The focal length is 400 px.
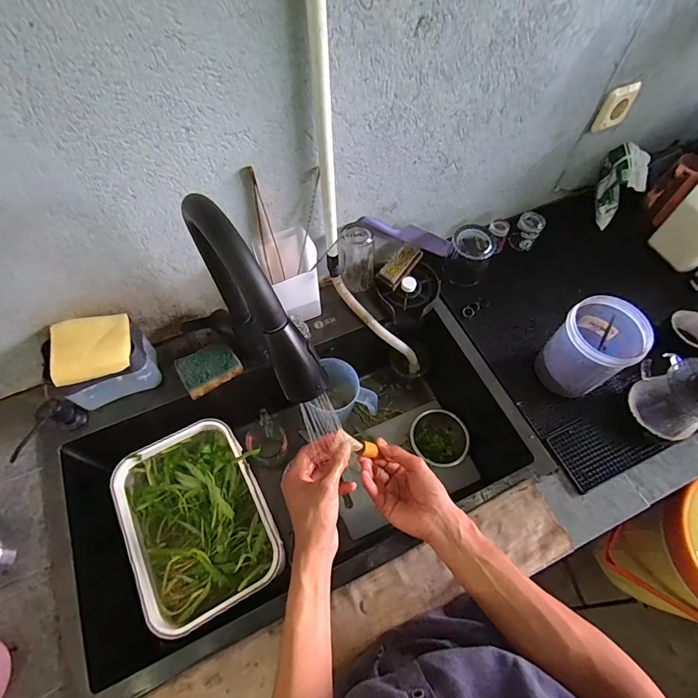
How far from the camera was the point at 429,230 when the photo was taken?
2.615ft

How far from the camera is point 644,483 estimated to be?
2.099 feet

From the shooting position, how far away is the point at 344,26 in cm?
44.4

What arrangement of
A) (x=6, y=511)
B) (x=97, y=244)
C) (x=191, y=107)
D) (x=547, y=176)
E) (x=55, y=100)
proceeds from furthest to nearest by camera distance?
1. (x=547, y=176)
2. (x=6, y=511)
3. (x=97, y=244)
4. (x=191, y=107)
5. (x=55, y=100)

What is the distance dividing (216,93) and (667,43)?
29.66 inches

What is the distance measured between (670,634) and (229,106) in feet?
5.99

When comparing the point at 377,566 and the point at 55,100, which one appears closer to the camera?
the point at 55,100

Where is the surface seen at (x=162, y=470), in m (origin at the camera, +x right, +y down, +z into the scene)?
(-0.312, 0.203, 0.667)

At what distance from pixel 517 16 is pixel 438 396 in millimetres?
659

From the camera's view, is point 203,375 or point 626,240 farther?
point 626,240

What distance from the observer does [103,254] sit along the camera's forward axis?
545 millimetres

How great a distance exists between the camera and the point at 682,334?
2.423 feet

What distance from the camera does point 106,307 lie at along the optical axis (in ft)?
2.03

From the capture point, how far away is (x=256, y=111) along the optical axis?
481mm

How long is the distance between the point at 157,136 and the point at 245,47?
0.450 ft

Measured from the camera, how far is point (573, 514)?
614 mm

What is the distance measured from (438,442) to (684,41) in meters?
0.84

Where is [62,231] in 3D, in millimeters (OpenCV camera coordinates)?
(-356, -145, 495)

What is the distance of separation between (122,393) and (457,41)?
2.361 feet

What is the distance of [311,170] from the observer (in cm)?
58.2

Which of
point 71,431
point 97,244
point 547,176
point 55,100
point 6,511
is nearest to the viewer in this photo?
point 55,100

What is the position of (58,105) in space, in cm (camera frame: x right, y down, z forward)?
(-28.5, -23.9, 39.2)
